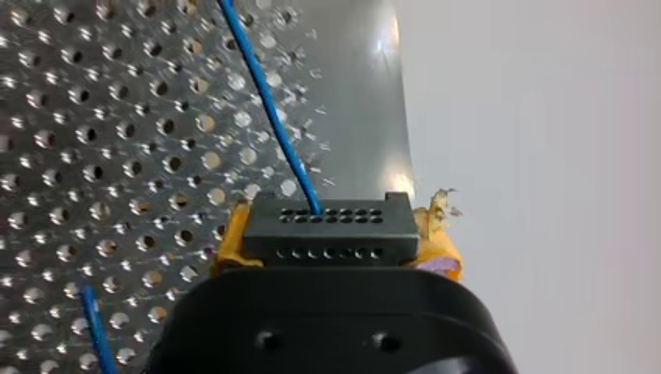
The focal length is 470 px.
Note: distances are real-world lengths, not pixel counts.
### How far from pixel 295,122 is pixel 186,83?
6.2 centimeters

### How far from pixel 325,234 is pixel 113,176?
18.0 centimeters

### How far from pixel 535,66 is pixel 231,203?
19.9 centimeters

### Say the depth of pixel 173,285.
26.3 centimeters

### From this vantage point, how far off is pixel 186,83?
25.3 centimeters

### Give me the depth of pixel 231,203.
26.3 centimeters

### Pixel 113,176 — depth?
25.2 centimeters

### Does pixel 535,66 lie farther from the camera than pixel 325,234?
yes

